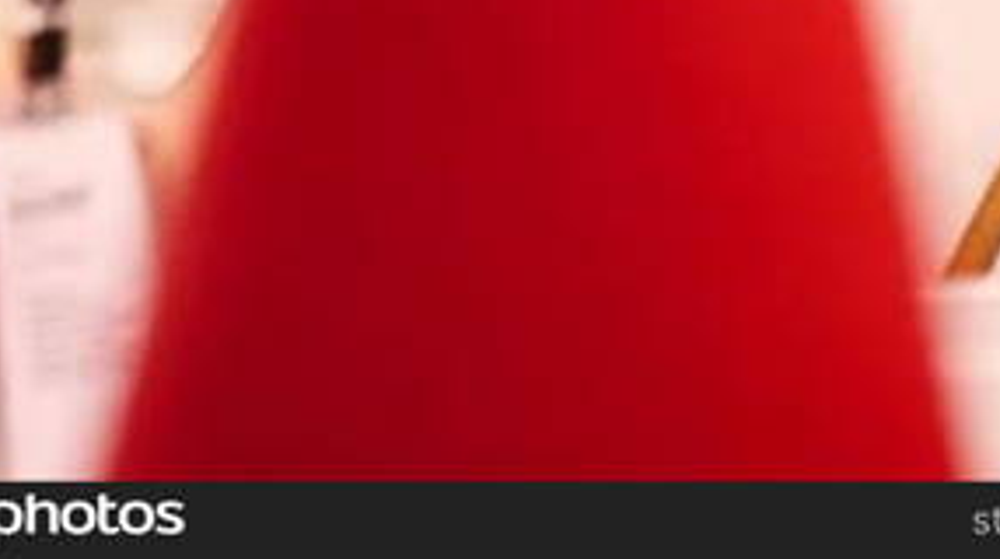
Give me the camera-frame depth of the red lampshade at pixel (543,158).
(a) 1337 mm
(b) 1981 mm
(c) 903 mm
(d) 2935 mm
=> (c) 903 mm
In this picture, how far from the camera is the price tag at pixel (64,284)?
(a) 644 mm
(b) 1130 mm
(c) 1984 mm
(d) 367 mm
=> (b) 1130 mm
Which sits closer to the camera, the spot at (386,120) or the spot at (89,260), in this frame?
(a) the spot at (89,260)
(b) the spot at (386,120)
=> (b) the spot at (386,120)
